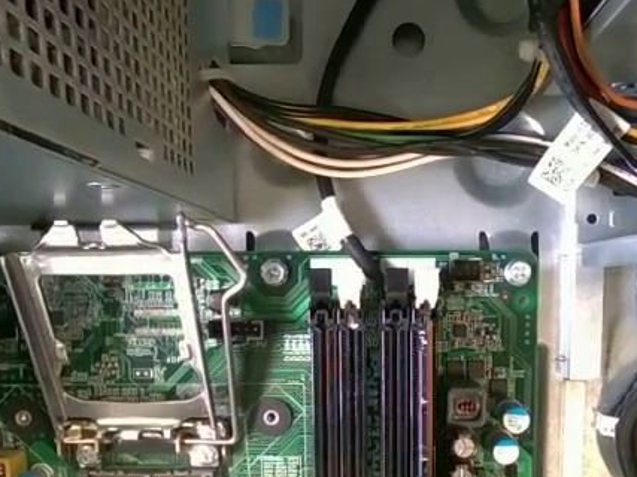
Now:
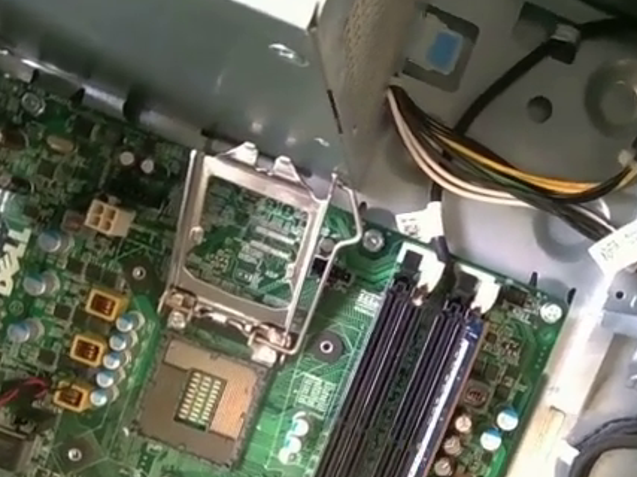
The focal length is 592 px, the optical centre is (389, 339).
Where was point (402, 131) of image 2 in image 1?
[249, 132]
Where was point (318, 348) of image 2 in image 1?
[262, 422]
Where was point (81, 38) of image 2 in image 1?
out of view
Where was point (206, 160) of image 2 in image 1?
[24, 260]
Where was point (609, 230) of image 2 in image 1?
[545, 146]
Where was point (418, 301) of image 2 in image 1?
[353, 324]
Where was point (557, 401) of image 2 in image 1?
[569, 371]
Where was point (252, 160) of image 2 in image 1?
[73, 239]
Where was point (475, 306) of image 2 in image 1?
[419, 303]
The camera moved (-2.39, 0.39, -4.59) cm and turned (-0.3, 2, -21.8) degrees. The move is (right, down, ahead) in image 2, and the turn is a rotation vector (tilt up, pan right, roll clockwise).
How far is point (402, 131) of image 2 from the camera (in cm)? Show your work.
Same point in image 1: (249, 132)
Lens distortion: small
Corrected for the turn = (249, 132) rotated by (0.3, -2, 21.8) degrees = (316, 86)
Shift in x = 316 − 402 = -86 px
Pixels from centre = 316 − 389 = -73 px
Depth = (focal length × move right − pixels from centre × move ahead) / shift = (592 × (-2.39) − (-73) × (-4.59)) / (-86) = (-1414.88 − 335.07) / (-86) = -1749.95 / (-86) = 20.3 cm
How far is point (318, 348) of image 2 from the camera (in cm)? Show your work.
Same point in image 1: (262, 422)
Lens distortion: small
Corrected for the turn = (262, 422) rotated by (0.3, -2, 21.8) degrees = (219, 362)
Shift in x = 219 − 318 = -99 px
Pixels from centre = 219 − 389 = -170 px
Depth = (focal length × move right − pixels from centre × move ahead) / shift = (592 × (-2.39) − (-170) × (-4.59)) / (-99) = (-1414.88 − 780.3) / (-99) = -2195.18 / (-99) = 22.2 cm
